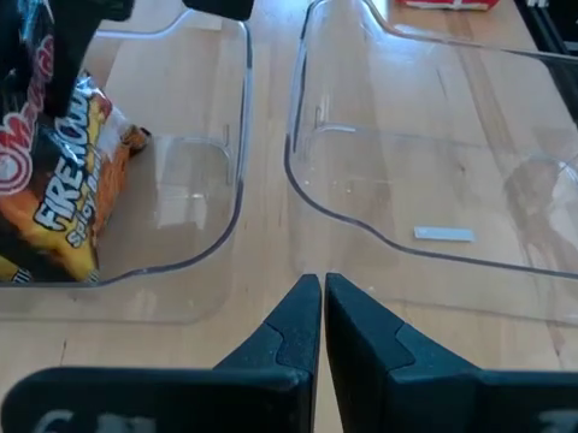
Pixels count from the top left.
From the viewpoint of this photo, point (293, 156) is 30.9 centimeters away.
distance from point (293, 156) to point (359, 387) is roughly 25.0 centimeters
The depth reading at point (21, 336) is 22.3 centimeters.
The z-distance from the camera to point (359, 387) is 7.2 centimeters.
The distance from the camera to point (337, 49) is 38.2 centimeters.
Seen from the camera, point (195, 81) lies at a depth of 34.2 centimeters.
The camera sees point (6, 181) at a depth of 17.9 centimeters.
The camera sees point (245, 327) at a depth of 23.8 centimeters.
